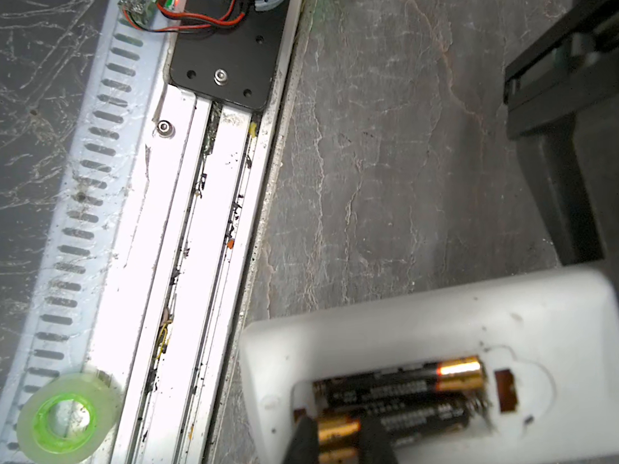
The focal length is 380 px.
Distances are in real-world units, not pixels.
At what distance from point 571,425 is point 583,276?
3.4 cm

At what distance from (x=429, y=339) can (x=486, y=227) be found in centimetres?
28.2

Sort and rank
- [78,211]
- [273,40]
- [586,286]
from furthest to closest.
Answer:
1. [273,40]
2. [78,211]
3. [586,286]

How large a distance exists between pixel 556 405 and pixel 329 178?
9.34 inches

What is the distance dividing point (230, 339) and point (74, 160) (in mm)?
157

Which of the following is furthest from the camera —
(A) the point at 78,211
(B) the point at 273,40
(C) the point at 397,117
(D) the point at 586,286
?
(C) the point at 397,117

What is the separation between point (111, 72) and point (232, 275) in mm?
157

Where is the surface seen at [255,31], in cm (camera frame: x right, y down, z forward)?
(-4.0, -14.3, 28.6)

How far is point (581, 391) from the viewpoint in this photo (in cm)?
8.6

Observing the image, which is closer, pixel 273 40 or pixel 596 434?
pixel 596 434

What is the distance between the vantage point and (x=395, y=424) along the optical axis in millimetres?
92

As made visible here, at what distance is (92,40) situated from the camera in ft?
0.883

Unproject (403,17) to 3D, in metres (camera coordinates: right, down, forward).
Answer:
(0.083, -0.178, 0.322)

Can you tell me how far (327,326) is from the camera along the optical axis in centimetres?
9.5

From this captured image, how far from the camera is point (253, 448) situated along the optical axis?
294 millimetres

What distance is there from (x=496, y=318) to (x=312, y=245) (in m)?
0.218

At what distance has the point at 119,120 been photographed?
0.895 feet

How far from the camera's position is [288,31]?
0.984 feet

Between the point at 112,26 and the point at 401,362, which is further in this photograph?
the point at 112,26

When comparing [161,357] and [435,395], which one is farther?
[161,357]

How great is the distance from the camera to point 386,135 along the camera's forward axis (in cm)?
31.7

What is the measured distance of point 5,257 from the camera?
10.18 inches

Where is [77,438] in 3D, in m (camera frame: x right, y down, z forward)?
(-0.148, 0.124, 0.259)
